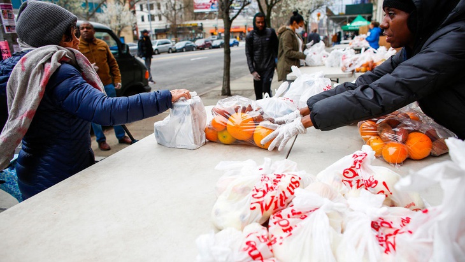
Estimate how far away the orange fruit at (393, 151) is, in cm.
182.1
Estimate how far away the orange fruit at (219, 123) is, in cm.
224.4
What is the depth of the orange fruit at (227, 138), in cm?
225.2
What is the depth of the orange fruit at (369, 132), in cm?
210.2
